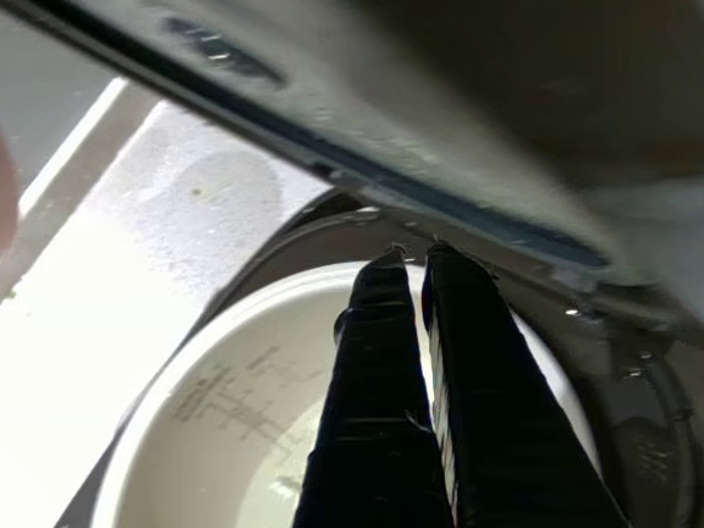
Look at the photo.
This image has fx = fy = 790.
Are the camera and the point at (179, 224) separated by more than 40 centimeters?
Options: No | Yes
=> Yes
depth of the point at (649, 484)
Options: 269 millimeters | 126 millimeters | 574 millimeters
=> 269 millimeters
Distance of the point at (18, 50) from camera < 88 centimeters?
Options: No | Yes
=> Yes
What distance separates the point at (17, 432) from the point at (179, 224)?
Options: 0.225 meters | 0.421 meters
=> 0.225 meters
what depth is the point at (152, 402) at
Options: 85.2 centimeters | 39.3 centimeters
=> 39.3 centimeters
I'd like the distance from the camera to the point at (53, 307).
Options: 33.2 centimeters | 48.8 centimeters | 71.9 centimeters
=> 71.9 centimeters
